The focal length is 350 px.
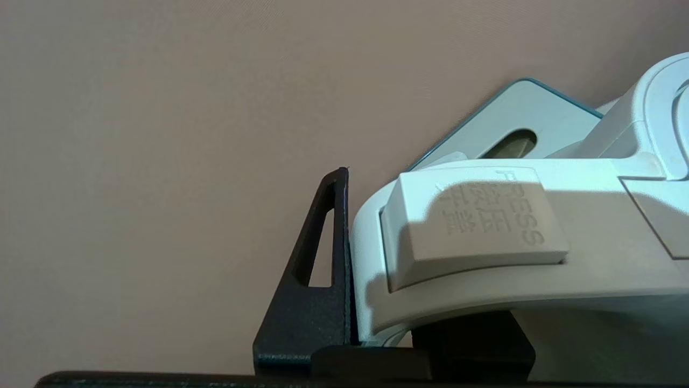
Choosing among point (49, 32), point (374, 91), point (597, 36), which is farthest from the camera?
point (597, 36)

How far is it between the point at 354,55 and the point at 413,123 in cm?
9.7

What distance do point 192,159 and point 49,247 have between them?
0.14m

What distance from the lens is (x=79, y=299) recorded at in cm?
32.5

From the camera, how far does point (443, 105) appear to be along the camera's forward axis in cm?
35.2

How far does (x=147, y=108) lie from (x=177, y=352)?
30.3cm

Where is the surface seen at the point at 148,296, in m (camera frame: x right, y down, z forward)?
(-0.199, 0.100, 0.350)

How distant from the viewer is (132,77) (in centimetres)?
23.7

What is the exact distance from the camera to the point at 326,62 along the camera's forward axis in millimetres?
281

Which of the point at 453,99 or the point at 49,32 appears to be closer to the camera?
the point at 49,32

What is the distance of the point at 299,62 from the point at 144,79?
0.11m

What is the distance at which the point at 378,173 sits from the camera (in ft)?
1.20

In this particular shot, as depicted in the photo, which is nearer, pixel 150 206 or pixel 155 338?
pixel 150 206

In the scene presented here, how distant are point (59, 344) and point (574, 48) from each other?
616 millimetres

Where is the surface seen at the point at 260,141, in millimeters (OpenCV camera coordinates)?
(-73, -48, 299)

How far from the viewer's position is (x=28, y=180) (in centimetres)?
25.2

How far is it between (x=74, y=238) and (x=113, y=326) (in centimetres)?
11.9

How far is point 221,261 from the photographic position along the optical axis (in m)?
0.36

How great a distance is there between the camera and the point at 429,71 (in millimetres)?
322

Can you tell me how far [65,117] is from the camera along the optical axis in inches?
9.32

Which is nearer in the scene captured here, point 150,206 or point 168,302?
point 150,206

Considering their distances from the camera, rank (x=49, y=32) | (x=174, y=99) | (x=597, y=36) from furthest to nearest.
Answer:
1. (x=597, y=36)
2. (x=174, y=99)
3. (x=49, y=32)

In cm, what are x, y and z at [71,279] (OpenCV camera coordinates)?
(-24.6, 7.4, 31.1)
